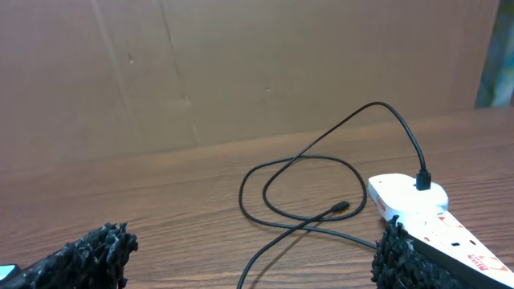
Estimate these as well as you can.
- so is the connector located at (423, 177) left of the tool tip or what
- No
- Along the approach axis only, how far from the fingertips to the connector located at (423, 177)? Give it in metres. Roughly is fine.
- Around 0.17 m
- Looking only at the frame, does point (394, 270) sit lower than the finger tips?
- Yes
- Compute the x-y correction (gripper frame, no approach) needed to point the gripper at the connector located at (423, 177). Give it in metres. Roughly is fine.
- 0.18 m to the right, 0.08 m down
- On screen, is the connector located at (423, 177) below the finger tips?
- No
